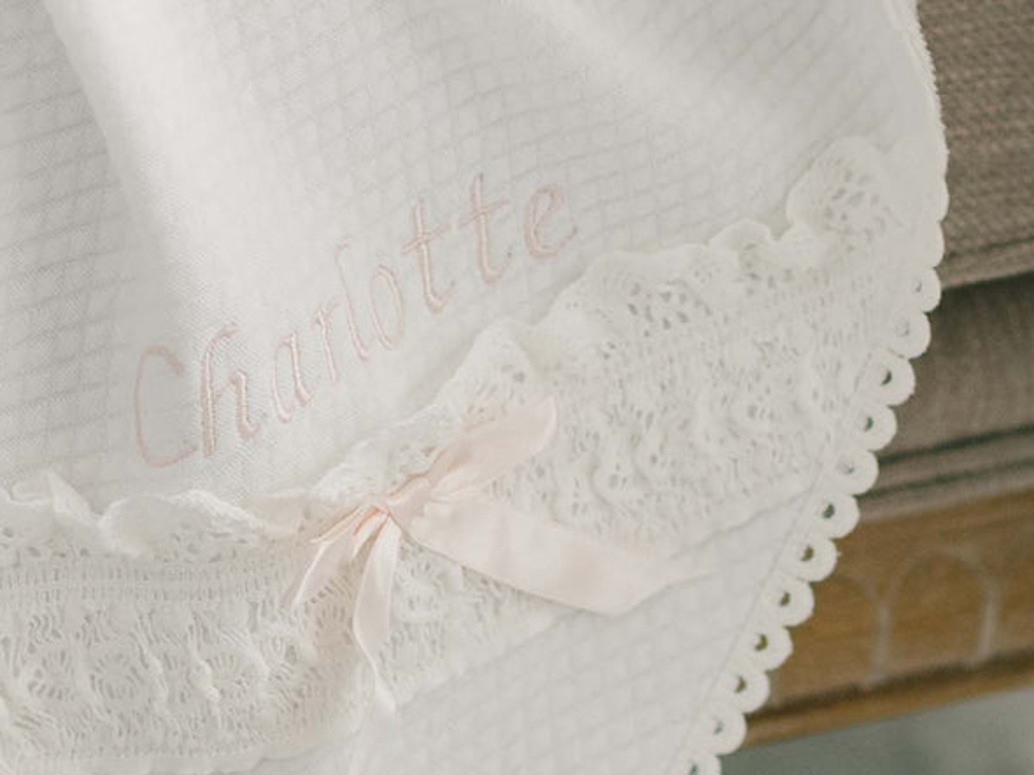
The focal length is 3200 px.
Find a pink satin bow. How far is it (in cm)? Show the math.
Location: (472, 542)
Edge pixels: (286, 605), (691, 570)
Span in pixels = sqrt((691 - 286)**2 + (605 - 570)**2) = 407 px
Physical span ~ 9.5 cm
Distance = focal length * physical span / span in pixels = 3200 * 9.5 / 407 = 74.7 cm
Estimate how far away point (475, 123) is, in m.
0.767
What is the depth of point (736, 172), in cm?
78.5
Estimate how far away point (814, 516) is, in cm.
78.2
